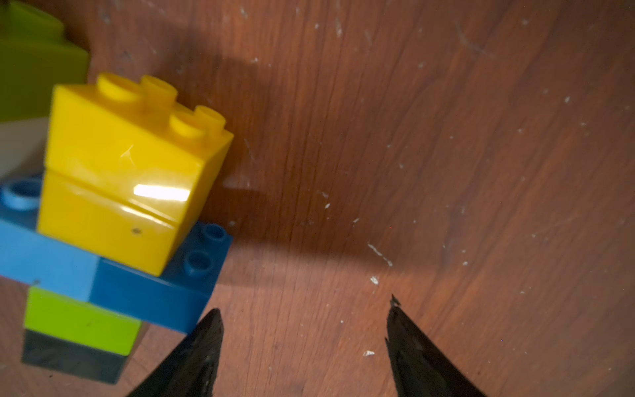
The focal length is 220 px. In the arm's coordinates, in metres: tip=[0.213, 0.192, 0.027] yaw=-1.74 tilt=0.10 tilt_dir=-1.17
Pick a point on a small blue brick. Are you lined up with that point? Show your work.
Small blue brick: pixel (161, 294)
Going straight down, the gripper lands at: (309, 290)
Error right in the image ≈ -0.045 m
Error up in the image ≈ 0.034 m
Image right, in the arm's axes = (cos(yaw), sin(yaw)) = (cos(-1.74), sin(-1.74)) = (-0.168, -0.986)
Image up, in the arm's axes = (-sin(yaw), cos(yaw)) = (0.986, -0.168)
Move = error right × image right + error up × image up = -0.045 × (-0.168, -0.986) + 0.034 × (0.986, -0.168) = (0.041, 0.039) m
Goal = tip + move = (0.213, 0.192) + (0.041, 0.039) = (0.254, 0.231) m
Distance to move = √(0.041² + 0.039²) = 0.057 m
Lined up (within 0.02 m)? 0.057 ≥ 0.02, so no
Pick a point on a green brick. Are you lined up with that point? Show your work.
Green brick: pixel (63, 317)
Going straight down, the gripper lands at: (309, 290)
Error right in the image ≈ -0.080 m
Error up in the image ≈ 0.023 m, after correcting for the viewing angle (in raw pixels, the point is below the landing spot)
Image right, in the arm's axes = (cos(yaw), sin(yaw)) = (cos(-1.74), sin(-1.74)) = (-0.168, -0.986)
Image up, in the arm's axes = (-sin(yaw), cos(yaw)) = (0.986, -0.168)
Move = error right × image right + error up × image up = -0.080 × (-0.168, -0.986) + 0.023 × (0.986, -0.168) = (0.036, 0.075) m
Goal = tip + move = (0.213, 0.192) + (0.036, 0.075) = (0.249, 0.267) m
Distance to move = √(0.036² + 0.075²) = 0.083 m
Lined up (within 0.02 m)? 0.083 ≥ 0.02, so no
